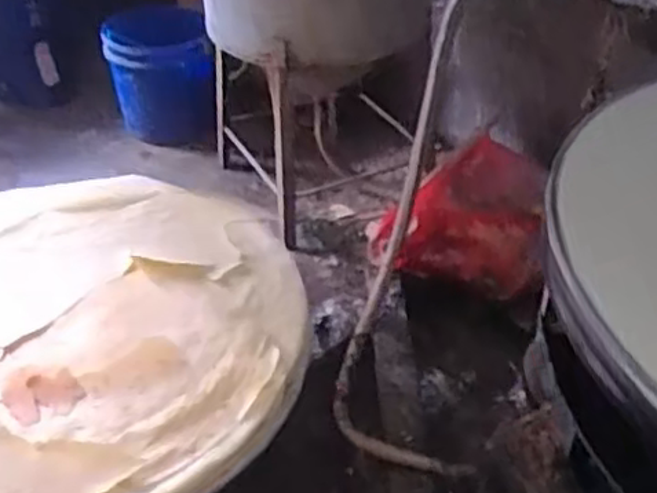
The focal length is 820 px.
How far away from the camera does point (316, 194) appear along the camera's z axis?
1871 millimetres

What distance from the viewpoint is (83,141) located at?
2.21 m

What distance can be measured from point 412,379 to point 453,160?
0.54 m

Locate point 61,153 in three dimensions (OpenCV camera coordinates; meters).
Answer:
(-0.701, -0.247, 2.212)

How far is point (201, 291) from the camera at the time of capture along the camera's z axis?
1300mm

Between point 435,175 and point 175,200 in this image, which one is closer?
point 175,200

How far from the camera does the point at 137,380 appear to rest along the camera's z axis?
1.13 metres

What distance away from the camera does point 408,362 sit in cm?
148.4

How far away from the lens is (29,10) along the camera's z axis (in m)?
2.26

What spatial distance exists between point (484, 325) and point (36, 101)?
165.7 centimetres

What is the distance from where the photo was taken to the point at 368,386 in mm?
1463

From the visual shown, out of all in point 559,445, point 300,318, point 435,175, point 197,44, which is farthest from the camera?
point 197,44

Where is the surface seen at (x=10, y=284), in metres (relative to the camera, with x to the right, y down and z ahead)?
(-0.487, 0.057, 1.306)

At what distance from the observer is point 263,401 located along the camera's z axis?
3.576ft

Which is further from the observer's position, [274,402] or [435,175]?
[435,175]

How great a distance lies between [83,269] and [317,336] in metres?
0.48

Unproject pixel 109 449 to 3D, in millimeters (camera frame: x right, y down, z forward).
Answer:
(-266, 248, 1038)

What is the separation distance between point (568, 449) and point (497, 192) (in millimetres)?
1011

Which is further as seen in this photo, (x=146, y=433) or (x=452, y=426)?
(x=452, y=426)

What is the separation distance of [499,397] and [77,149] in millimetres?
1305

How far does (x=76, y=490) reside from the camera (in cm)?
100.0

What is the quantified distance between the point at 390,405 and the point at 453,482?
0.19m

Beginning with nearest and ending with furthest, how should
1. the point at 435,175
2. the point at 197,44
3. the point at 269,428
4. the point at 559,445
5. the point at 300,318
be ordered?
the point at 559,445, the point at 269,428, the point at 300,318, the point at 435,175, the point at 197,44
